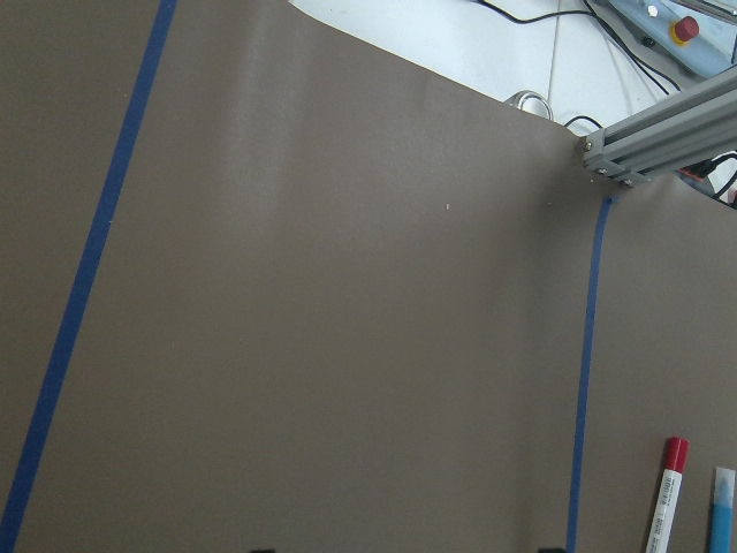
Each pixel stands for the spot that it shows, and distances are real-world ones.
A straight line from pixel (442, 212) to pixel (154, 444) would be 26.6 centimetres long.
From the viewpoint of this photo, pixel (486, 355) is 43.0 centimetres away.
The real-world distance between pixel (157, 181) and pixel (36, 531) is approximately 21.5 centimetres.
